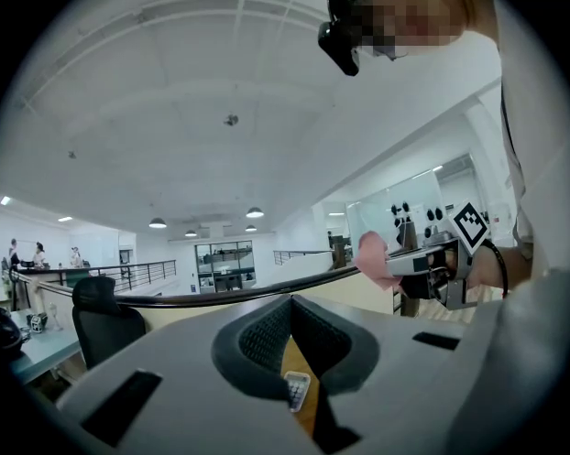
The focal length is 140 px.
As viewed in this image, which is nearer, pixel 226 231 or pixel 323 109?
pixel 323 109

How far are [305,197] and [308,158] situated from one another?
944 millimetres

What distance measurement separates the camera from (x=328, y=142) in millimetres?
2274

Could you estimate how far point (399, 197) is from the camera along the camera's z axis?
285.9 centimetres

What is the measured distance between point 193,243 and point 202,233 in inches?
24.28

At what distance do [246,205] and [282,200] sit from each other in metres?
1.471

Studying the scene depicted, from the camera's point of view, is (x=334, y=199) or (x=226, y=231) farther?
(x=226, y=231)

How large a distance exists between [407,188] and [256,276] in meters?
6.177

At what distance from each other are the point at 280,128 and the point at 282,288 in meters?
2.975

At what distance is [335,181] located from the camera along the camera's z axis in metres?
2.315

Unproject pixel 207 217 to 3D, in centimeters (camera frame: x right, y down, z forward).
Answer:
(-339.0, -44.2, 563.0)

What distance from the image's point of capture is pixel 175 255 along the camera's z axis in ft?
17.130

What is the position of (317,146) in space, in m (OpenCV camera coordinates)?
(0.668, -1.705, 2.596)

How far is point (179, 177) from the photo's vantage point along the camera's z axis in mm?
3221

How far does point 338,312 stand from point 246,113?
297.9 cm

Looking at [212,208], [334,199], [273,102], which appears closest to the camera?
[273,102]

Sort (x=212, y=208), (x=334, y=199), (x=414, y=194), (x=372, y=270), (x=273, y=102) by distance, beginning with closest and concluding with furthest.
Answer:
(x=372, y=270) < (x=273, y=102) < (x=414, y=194) < (x=334, y=199) < (x=212, y=208)

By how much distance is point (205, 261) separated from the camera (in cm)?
582.8

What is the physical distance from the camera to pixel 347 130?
1.802 meters

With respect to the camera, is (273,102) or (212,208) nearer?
(273,102)

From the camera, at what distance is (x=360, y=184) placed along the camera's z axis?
3476mm

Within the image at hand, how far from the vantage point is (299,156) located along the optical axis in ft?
10.967

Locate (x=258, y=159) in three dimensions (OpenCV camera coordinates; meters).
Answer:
(-0.670, -1.727, 3.292)
